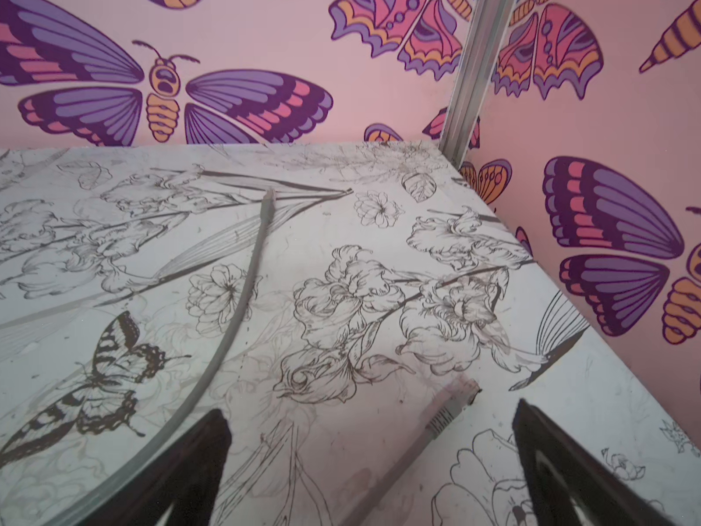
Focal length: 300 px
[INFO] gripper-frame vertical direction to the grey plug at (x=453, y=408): down
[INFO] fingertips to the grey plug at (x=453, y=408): 4.2 inches
